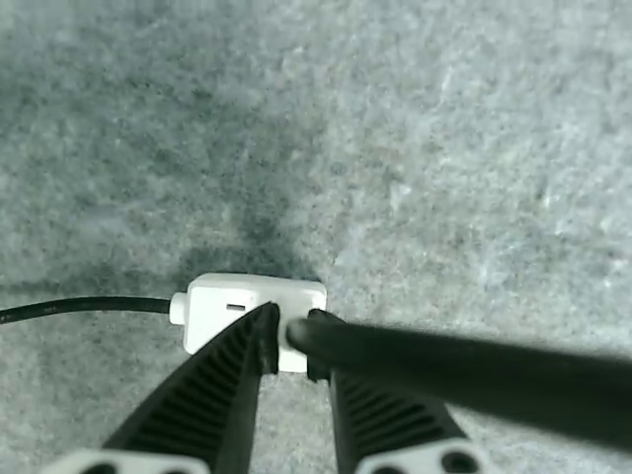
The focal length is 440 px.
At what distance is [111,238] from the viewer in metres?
0.147

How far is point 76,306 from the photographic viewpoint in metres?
0.153

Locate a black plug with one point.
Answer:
(444, 370)

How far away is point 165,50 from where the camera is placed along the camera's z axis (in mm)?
134

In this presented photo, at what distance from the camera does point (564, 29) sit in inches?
5.11

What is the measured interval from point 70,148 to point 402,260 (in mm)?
111

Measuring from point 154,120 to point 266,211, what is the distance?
44mm

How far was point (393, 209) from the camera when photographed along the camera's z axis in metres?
0.141

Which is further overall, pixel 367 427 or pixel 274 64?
pixel 274 64

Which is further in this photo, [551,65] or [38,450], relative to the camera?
[38,450]

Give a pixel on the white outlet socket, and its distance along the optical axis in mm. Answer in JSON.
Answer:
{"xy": [238, 301], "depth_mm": 129}

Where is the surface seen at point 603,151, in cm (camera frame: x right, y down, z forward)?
(8.4, -2.6, 13.5)

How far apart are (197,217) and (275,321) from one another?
0.151 feet

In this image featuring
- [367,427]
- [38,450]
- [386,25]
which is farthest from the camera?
[38,450]

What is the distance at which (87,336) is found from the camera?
15.8cm

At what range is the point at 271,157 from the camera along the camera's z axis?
5.47 inches

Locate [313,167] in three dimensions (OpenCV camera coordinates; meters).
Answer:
(-0.004, -0.022, 0.139)

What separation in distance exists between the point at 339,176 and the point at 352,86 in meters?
0.027

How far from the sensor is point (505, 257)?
143mm
